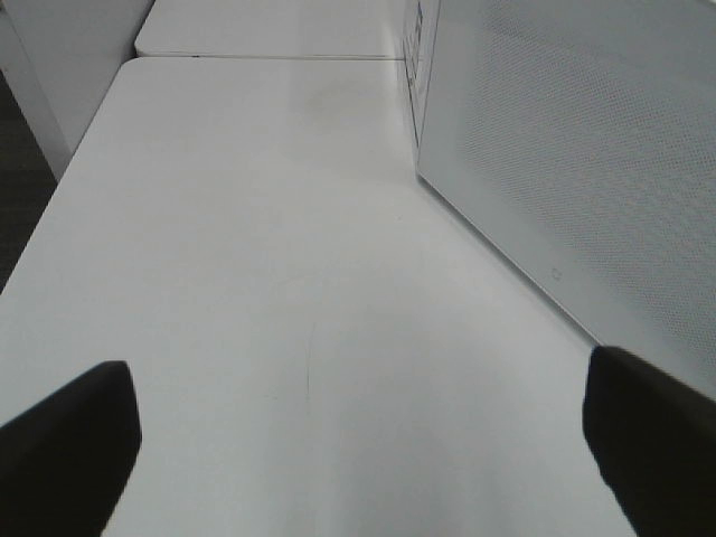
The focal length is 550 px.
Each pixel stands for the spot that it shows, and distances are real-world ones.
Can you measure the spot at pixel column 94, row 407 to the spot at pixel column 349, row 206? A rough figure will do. I get 0.43 metres.
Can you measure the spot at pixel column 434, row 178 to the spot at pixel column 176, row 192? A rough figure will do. I get 0.25 metres.
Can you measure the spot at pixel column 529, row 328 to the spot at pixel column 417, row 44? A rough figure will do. I get 0.30 metres.
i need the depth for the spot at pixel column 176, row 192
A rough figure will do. Roughly 0.54 metres.
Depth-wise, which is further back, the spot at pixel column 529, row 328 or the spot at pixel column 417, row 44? The spot at pixel column 417, row 44, by depth.
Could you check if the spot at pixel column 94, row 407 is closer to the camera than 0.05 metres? no
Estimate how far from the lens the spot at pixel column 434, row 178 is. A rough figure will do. Its depth is about 0.53 metres.
